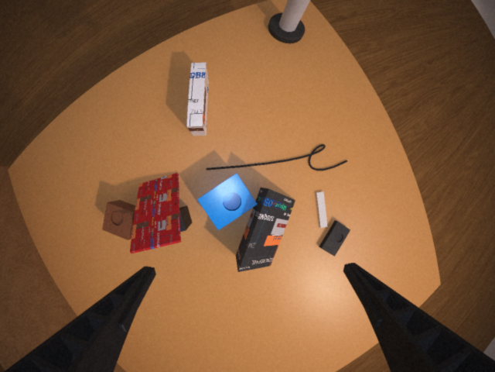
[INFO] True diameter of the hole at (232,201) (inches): 1.3
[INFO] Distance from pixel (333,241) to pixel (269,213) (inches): 7.2
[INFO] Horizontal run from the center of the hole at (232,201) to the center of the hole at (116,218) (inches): 8.9
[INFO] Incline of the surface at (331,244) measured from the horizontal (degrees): 1
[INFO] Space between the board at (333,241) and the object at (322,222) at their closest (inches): 0.4
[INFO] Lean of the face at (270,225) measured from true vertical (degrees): 41
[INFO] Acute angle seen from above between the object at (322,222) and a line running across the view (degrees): 81
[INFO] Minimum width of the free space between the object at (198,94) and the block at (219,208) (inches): 3.9
